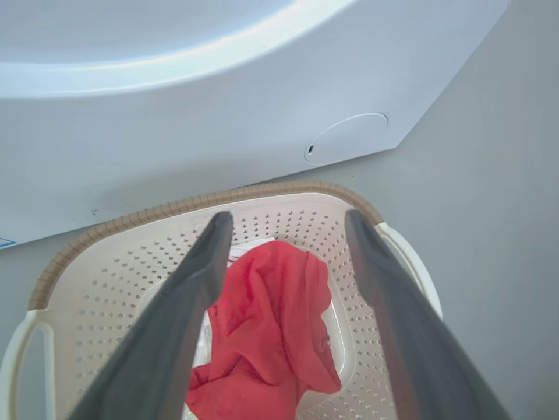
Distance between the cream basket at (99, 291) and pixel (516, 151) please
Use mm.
Straight line: 646 mm.
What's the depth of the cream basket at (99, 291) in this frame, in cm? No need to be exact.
It's 28 cm away.
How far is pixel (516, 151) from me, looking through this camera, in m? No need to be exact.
Depth: 0.48 m.
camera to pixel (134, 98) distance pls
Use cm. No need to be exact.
It's 22 cm away.
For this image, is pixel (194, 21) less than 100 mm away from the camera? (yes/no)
No.
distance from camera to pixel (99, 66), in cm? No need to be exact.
About 20 cm.
